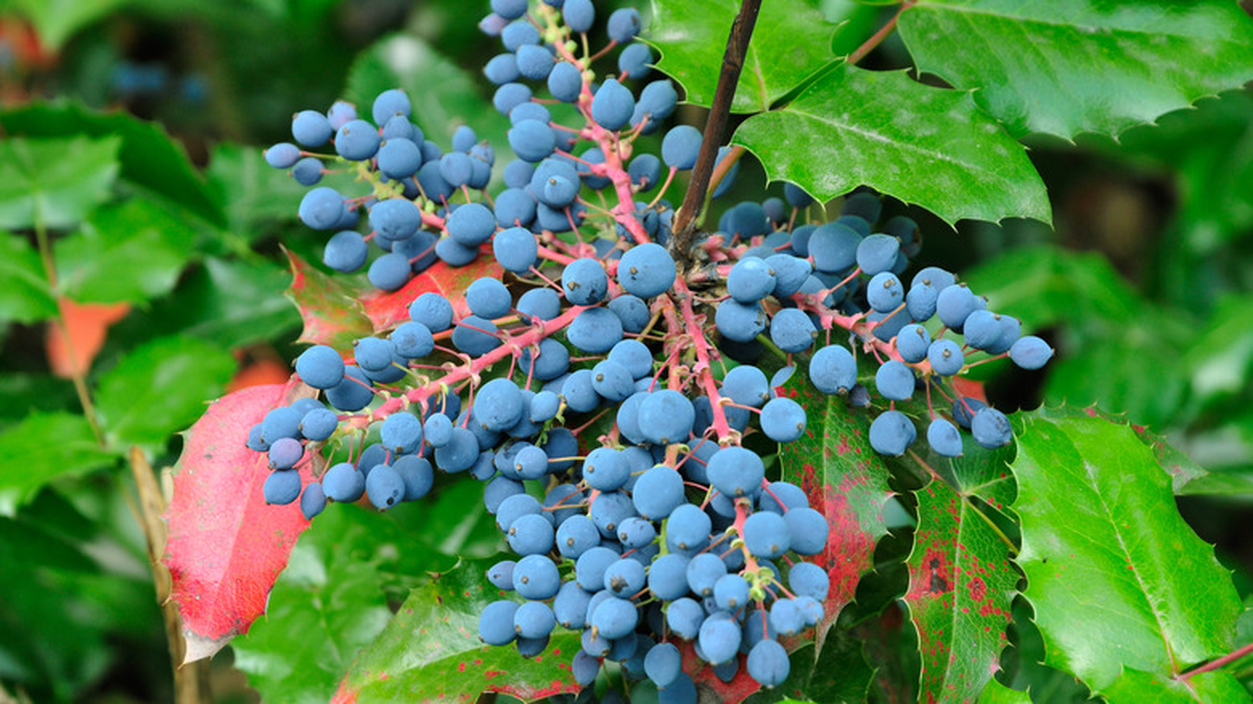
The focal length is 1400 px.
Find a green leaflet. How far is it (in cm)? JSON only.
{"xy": [897, 147], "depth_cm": 26.4}
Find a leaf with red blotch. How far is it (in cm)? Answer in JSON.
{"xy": [227, 523], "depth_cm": 25.3}
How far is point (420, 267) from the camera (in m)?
0.286
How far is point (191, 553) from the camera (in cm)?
25.0
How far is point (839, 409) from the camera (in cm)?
26.2
